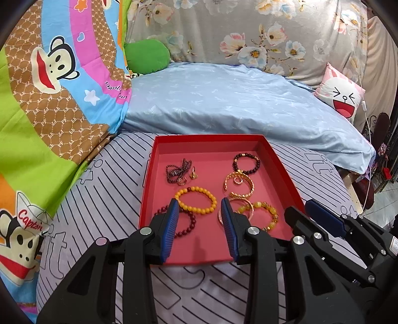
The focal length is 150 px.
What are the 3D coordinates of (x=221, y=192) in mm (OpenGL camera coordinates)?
(41, -56, -269)

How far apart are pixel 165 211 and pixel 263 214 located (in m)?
0.165

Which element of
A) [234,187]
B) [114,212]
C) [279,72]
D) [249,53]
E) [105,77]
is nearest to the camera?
[114,212]

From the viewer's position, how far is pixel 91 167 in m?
0.301

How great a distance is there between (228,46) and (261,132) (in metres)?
0.844

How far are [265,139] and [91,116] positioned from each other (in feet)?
1.549

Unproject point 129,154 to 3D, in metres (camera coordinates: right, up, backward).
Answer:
(-0.166, 0.018, -0.338)

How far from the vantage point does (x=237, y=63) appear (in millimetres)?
950

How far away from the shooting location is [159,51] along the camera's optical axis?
817 mm

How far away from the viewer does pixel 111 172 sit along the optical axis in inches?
11.54

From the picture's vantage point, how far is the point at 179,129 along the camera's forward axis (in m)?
0.443

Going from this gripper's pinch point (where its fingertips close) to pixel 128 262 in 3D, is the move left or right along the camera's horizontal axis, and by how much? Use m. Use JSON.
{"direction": "left", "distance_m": 0.031}

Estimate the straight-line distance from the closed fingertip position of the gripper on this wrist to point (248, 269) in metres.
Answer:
0.142

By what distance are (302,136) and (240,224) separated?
1.549ft

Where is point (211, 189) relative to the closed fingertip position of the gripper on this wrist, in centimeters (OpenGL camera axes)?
(2.1, -1.4, -14.5)

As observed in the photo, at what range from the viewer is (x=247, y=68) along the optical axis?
931 millimetres

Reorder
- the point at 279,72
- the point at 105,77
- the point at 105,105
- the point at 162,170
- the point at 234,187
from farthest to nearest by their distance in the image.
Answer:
the point at 279,72 > the point at 105,77 > the point at 105,105 > the point at 162,170 > the point at 234,187

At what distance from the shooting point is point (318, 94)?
770 millimetres

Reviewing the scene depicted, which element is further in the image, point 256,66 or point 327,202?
point 256,66

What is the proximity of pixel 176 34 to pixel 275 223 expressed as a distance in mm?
1189

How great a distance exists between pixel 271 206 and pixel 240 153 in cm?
13.8

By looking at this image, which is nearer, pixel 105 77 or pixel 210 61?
pixel 105 77

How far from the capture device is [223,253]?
0.189 m

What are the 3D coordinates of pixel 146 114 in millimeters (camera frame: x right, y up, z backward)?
(-158, 142, -424)

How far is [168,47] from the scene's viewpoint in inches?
34.63

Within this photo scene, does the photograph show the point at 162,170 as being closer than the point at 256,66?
Yes

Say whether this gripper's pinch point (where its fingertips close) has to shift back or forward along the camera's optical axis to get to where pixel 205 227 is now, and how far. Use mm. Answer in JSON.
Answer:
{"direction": "forward", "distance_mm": 89}
